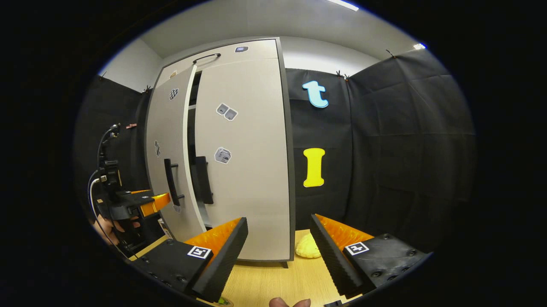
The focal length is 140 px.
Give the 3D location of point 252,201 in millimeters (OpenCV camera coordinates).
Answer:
(-60, 138, 351)

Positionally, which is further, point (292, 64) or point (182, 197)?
point (292, 64)

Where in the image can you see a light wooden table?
(264, 273)

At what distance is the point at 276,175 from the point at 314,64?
135.8 cm

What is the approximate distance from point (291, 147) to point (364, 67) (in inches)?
73.66

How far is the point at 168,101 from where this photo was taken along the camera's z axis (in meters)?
0.261

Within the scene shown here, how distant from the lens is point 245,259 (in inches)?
14.92

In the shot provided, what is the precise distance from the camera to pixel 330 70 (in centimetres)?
105.5

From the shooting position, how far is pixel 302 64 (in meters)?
1.023

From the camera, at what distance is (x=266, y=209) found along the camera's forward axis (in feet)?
1.161

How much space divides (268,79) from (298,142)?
682 mm

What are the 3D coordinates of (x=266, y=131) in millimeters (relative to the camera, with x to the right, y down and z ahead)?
(-20, -72, 339)

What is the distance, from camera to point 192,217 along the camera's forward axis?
0.274m

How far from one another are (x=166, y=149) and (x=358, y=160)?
1.146 meters

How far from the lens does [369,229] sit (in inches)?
28.49

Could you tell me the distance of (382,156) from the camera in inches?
28.11

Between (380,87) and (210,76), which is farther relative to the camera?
(380,87)

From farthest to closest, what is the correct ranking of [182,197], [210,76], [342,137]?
[342,137], [210,76], [182,197]
